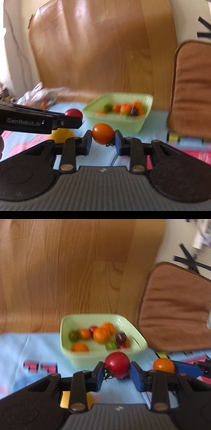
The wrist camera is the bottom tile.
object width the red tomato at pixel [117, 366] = 0.024 m
